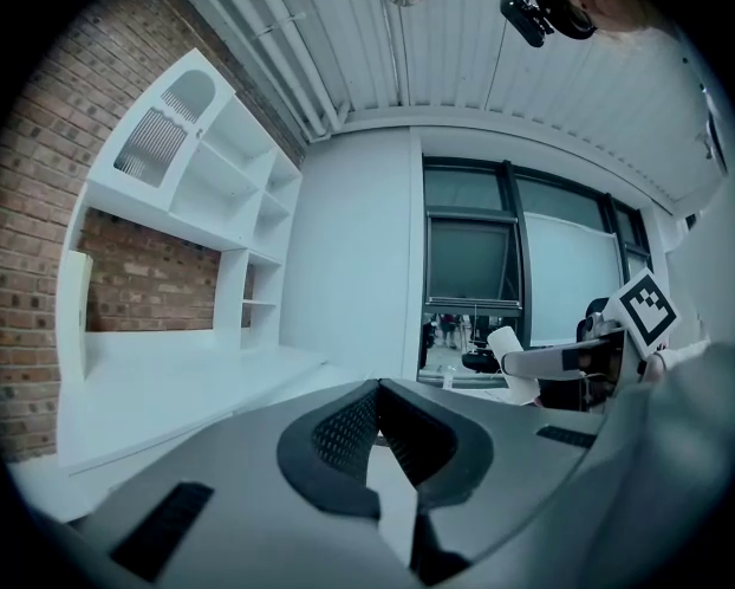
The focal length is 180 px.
The depth of the point at (427, 232) is 1.47 m.
The point at (489, 166) is at a depth of 1.42 m.
Between the point at (272, 368) and the point at (489, 166), the distance is 2.48 m.
For the point at (322, 245) versus the point at (272, 368), closer to the camera is the point at (272, 368).
The estimated depth of the point at (438, 147) from the camera is 1.40 m.
As for the point at (402, 394) and the point at (466, 147), the farther away is the point at (466, 147).
